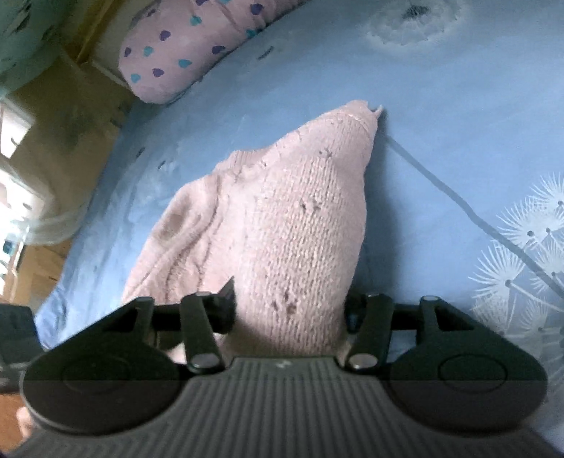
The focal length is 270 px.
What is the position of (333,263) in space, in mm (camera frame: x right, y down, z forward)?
(20, 14, 104)

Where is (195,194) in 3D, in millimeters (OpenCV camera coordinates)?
(-80, -31, 238)

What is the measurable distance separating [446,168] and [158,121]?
1025 mm

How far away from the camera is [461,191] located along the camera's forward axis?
145 mm

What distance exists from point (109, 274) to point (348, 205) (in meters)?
0.605

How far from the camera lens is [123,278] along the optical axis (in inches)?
17.90

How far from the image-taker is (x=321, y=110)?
282mm

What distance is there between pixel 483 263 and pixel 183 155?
0.536 meters

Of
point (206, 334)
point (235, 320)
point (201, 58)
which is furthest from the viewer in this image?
point (201, 58)

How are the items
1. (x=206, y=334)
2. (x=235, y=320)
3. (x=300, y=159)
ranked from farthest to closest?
(x=300, y=159) > (x=235, y=320) > (x=206, y=334)

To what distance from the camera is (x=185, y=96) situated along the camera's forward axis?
81.2cm

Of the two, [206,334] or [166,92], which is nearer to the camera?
[206,334]

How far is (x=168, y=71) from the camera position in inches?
28.33

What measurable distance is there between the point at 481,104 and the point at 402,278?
0.507ft

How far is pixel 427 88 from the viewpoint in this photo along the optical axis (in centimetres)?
19.6

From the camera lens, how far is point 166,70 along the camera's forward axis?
0.715 meters

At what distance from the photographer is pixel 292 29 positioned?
51.0cm

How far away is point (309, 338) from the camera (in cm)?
9.4

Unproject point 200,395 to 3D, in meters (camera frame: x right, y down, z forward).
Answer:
(-0.017, 0.034, 0.046)

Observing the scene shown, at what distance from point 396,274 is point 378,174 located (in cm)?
8.2

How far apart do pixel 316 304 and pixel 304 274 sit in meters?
0.013

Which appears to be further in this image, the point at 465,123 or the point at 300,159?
the point at 465,123

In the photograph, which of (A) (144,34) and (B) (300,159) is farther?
(A) (144,34)
